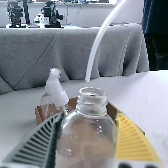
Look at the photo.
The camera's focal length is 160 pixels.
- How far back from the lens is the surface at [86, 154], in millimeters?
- Approx. 101 millimeters
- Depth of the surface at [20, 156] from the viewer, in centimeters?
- Approx. 8.0 centimeters
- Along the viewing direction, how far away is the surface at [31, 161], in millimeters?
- Approx. 80 millimeters
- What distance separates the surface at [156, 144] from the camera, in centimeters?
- Approx. 30.3 centimeters
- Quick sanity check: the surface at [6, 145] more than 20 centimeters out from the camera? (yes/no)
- Yes
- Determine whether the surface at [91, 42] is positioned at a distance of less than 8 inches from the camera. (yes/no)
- No
